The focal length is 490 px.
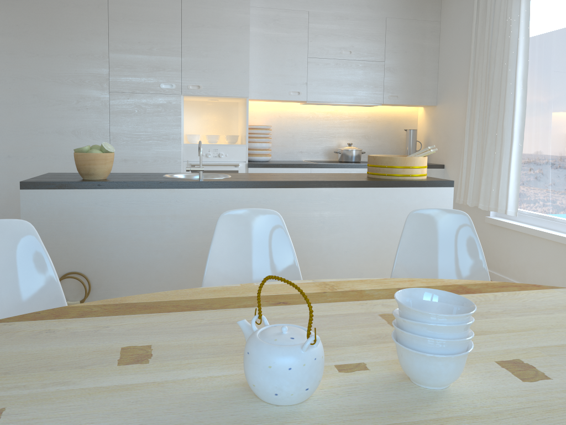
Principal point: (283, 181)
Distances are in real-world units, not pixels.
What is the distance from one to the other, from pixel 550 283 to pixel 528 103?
4.63 ft

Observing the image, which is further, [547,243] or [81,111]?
[81,111]

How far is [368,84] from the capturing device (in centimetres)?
489

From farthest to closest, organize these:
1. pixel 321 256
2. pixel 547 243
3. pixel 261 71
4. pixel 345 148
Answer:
1. pixel 345 148
2. pixel 261 71
3. pixel 547 243
4. pixel 321 256

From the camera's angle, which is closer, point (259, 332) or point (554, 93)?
point (259, 332)

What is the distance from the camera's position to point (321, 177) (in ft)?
9.94

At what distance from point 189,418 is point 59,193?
1.95 metres

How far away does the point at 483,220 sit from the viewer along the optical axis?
433cm

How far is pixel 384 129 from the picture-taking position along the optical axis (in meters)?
5.39

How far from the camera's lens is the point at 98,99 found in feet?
13.6

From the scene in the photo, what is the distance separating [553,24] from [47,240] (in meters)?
3.73

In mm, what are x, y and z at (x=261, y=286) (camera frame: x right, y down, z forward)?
(-41, 197, 916)

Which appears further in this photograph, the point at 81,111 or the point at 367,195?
the point at 81,111

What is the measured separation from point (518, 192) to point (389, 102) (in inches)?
63.8

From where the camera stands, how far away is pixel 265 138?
15.8ft

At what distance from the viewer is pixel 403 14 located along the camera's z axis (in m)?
4.91

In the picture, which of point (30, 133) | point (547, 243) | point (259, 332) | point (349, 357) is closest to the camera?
point (259, 332)

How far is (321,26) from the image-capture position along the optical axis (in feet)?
15.5

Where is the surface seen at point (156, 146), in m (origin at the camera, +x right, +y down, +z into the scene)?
(-1.11, -0.30, 4.29)

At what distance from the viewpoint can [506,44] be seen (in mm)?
3905

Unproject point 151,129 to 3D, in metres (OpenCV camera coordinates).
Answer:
(-1.15, -0.46, 4.27)

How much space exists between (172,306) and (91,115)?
3.24 m

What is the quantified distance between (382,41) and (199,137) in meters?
2.05
